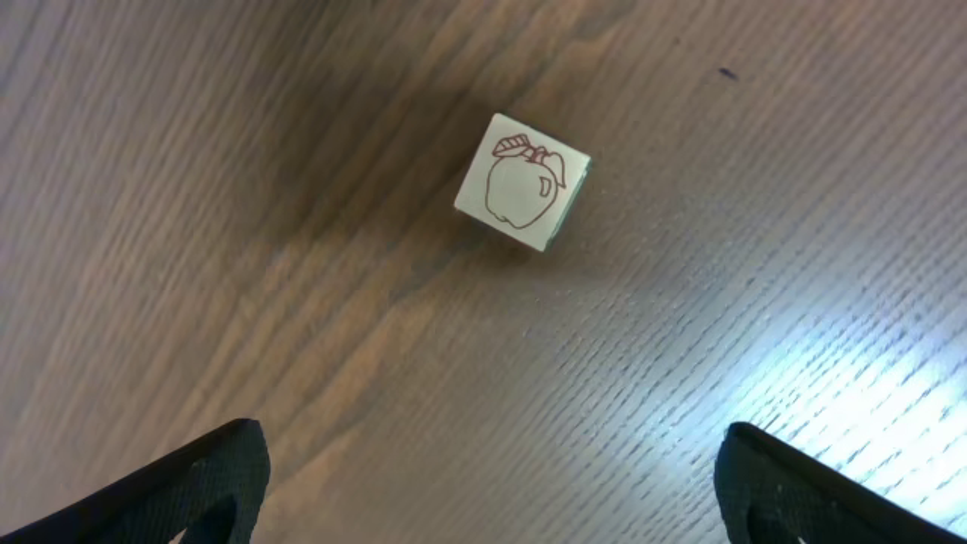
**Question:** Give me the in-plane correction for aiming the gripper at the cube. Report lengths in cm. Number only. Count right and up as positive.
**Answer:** (1.3, 3.7)

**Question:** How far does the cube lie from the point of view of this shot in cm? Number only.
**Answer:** 13.9

